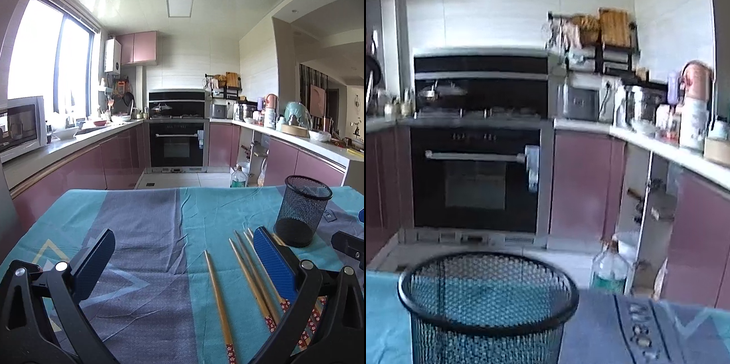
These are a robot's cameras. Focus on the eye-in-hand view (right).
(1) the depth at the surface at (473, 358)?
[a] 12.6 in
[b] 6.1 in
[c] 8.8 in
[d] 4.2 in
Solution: b
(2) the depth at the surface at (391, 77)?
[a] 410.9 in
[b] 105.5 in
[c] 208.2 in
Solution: b
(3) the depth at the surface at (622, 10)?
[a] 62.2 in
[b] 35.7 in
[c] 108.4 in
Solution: c
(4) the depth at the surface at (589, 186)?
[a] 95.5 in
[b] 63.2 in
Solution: a
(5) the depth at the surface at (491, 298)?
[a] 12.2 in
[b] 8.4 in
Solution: b
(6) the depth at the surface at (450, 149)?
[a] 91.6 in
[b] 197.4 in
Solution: a
